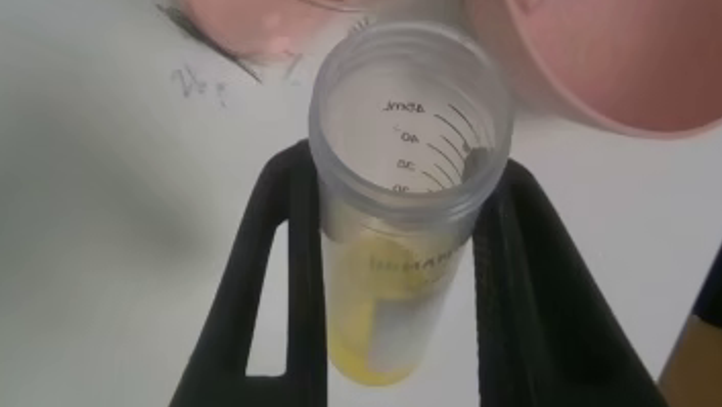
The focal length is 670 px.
The scene depth at the tube located at [395, 305] is 13 cm.
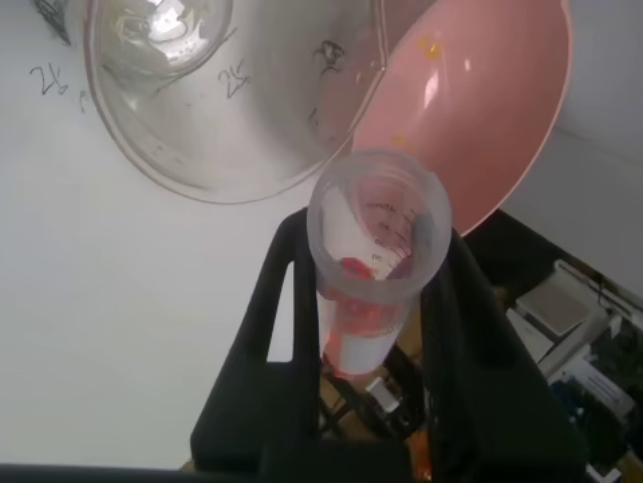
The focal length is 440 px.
The scene depth at point [82, 106] is 19 cm.
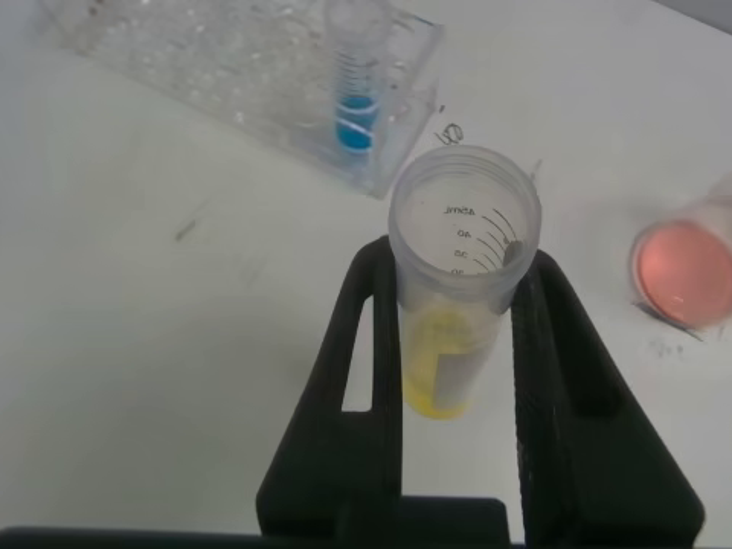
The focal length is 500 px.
The scene depth at the blue-tipped tube located at [359, 104] is 27 cm.
